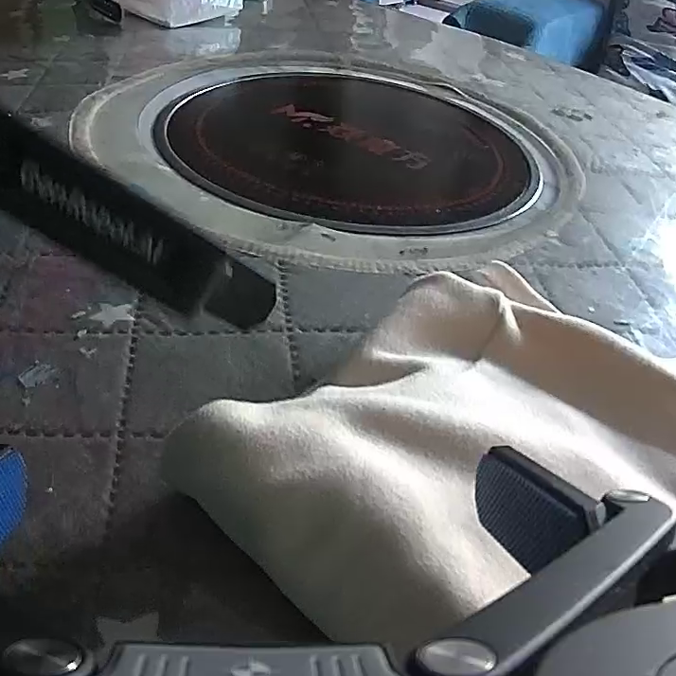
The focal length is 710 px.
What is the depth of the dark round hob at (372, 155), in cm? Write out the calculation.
Real size: about 23.8 cm
Edge pixels: (161, 113), (535, 189)
Size in the image = sqrt((535 - 161)^2 + (189 - 113)^2) = 382 px
Depth = focal length * real size / size in the image = 710 * 23.8 / 382 = 44.2 cm
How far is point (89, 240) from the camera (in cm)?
15.2
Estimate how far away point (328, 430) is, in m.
0.18
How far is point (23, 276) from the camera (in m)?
0.28
